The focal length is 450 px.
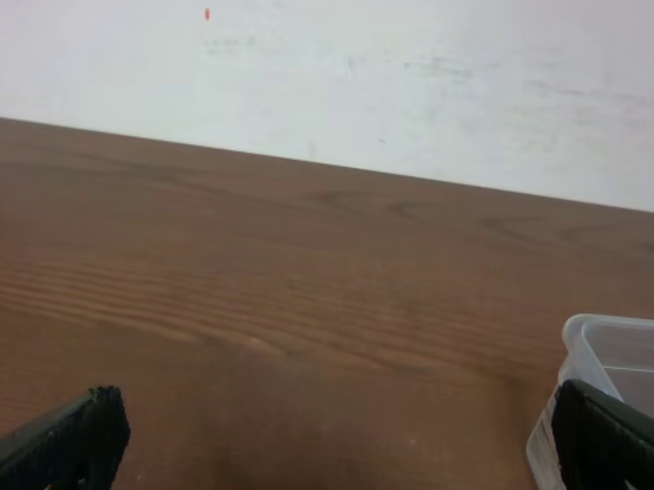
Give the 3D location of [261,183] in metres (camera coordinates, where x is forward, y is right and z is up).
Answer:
(0.551, -0.079, 0.074)

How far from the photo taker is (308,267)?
41.8cm

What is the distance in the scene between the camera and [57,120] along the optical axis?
0.624 m

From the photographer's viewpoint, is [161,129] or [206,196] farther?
[161,129]

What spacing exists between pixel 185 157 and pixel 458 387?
0.444 metres

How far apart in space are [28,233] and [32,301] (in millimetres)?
104

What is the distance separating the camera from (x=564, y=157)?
57.5cm

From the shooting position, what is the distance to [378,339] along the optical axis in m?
0.348

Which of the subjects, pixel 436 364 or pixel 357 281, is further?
pixel 357 281

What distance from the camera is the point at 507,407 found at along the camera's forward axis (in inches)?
12.06

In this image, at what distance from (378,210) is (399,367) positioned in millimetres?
236

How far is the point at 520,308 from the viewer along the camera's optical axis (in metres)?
0.400

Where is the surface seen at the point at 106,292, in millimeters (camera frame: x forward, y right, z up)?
(358, -176, -38)

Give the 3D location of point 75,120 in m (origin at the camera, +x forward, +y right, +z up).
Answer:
(0.621, -0.347, 0.173)

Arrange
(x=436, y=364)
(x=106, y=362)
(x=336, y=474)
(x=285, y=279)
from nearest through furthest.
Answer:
(x=336, y=474) → (x=106, y=362) → (x=436, y=364) → (x=285, y=279)

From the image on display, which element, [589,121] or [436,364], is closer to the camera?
[436,364]

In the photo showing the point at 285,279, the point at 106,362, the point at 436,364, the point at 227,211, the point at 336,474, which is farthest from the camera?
the point at 227,211

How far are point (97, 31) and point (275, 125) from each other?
24.4 cm

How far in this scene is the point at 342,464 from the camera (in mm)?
259

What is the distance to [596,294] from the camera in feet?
1.413

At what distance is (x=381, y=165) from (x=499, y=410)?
377 mm

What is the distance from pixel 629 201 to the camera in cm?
59.7

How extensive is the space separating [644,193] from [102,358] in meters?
0.655
